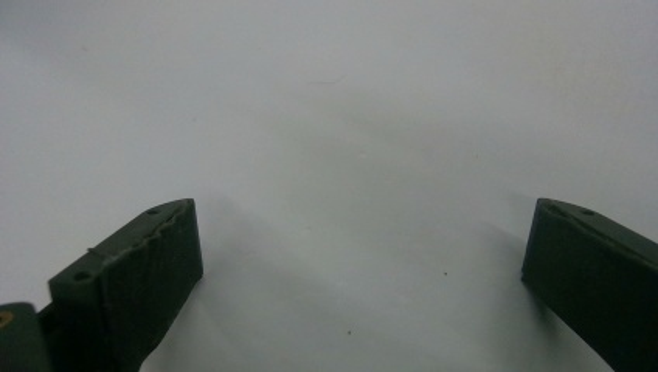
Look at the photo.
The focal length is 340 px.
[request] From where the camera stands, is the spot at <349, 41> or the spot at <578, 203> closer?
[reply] spot at <578, 203>
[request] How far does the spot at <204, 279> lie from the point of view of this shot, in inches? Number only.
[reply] 4.0
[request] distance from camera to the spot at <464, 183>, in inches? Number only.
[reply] 4.4
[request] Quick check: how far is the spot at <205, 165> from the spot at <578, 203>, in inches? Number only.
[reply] 4.9
